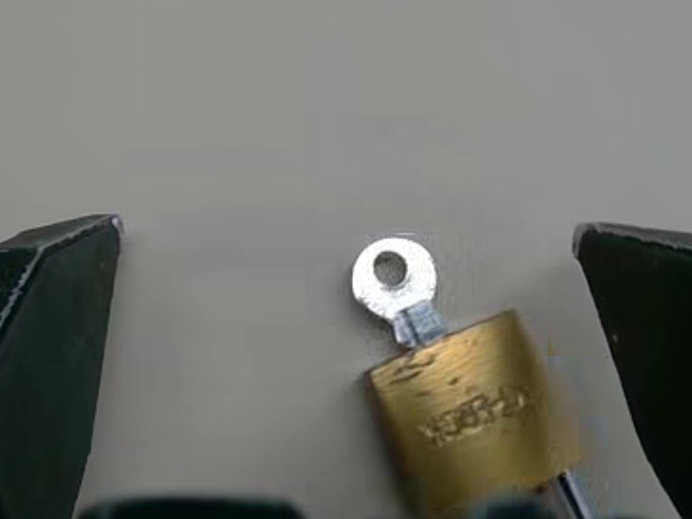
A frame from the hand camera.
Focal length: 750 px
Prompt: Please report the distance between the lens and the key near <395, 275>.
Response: 10.9 cm

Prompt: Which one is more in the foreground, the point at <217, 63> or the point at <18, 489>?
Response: The point at <18, 489>

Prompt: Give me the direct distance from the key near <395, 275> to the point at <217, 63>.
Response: 4.2 cm

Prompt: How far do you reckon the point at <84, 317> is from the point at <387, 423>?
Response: 4.0 cm

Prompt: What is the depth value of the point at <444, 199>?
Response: 11.1 cm

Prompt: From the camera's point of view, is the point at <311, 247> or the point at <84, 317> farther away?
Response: The point at <311, 247>

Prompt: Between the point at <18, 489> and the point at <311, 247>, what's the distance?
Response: 5.2 cm

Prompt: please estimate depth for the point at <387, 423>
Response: 9.8 cm

